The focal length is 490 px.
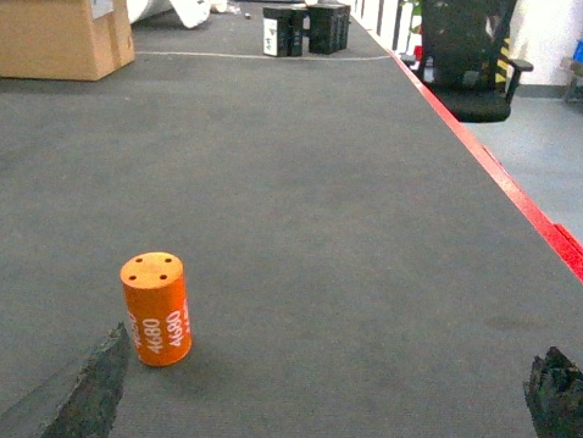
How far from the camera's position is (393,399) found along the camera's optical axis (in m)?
0.363

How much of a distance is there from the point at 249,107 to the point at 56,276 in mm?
621

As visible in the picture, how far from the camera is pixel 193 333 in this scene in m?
0.413

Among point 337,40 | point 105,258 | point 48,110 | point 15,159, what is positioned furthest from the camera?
point 337,40

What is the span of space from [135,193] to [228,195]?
4.87 inches

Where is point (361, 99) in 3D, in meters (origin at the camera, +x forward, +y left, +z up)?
(1.092, -0.152, 0.261)

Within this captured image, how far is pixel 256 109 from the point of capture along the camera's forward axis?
100.2cm

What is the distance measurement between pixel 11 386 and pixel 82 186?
1.178ft

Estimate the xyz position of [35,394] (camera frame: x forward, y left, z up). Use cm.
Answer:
(7.9, 4.3, -2.9)

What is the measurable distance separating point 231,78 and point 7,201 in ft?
2.372

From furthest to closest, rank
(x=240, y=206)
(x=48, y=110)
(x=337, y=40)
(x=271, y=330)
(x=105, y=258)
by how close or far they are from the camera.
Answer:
1. (x=337, y=40)
2. (x=48, y=110)
3. (x=240, y=206)
4. (x=105, y=258)
5. (x=271, y=330)

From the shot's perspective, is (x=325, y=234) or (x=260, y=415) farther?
(x=325, y=234)

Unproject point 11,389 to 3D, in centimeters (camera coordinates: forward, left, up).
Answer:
(35.0, 20.8, -12.7)

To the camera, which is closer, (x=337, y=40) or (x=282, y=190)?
(x=282, y=190)

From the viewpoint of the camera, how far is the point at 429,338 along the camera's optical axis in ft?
1.394

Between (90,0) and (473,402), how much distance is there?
1116 millimetres

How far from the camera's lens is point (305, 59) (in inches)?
57.80

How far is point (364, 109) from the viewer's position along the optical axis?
1.037 meters

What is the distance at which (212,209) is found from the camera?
618mm

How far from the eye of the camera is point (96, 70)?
1137 mm

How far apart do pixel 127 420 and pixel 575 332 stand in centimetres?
38.4

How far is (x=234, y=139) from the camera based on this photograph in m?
0.847

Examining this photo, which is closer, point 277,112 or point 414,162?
point 414,162
